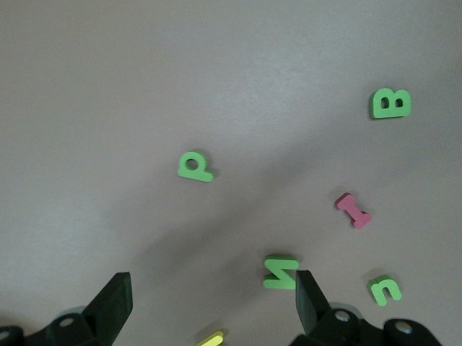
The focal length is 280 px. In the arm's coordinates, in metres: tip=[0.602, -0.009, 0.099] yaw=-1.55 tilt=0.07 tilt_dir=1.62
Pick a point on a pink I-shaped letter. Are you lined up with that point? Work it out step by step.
Pink I-shaped letter: pixel (345, 203)
Where the gripper would land: (227, 224)
Error right in the image ≈ 0.106 m
Error up in the image ≈ 0.022 m
Image right, in the arm's axes = (cos(yaw), sin(yaw)) = (cos(-1.55), sin(-1.55)) = (0.021, -1.000)
Image up, in the arm's axes = (-sin(yaw), cos(yaw)) = (1.000, 0.021)
Move = error right · image right + error up · image up = 0.106 · (0.021, -1.000) + 0.022 · (1.000, 0.021) = (0.024, -0.106) m
Goal = tip + move = (0.602, -0.009) + (0.024, -0.106) = (0.626, -0.115) m
Length of the move = √(0.024² + (-0.106)²) = 0.109 m
Lined up (within 0.02 m)? 0.109 ≥ 0.02, so no
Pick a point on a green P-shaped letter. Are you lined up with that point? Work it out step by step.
Green P-shaped letter: pixel (198, 173)
Where the gripper would land: (227, 224)
Error right in the image ≈ -0.026 m
Error up in the image ≈ 0.051 m
Image right, in the arm's axes = (cos(yaw), sin(yaw)) = (cos(-1.55), sin(-1.55)) = (0.021, -1.000)
Image up, in the arm's axes = (-sin(yaw), cos(yaw)) = (1.000, 0.021)
Move = error right · image right + error up · image up = -0.026 · (0.021, -1.000) + 0.051 · (1.000, 0.021) = (0.050, 0.027) m
Goal = tip + move = (0.602, -0.009) + (0.050, 0.027) = (0.652, 0.018) m
Length of the move = √(0.050² + 0.027²) = 0.057 m
Lined up (within 0.02 m)? 0.057 ≥ 0.02, so no
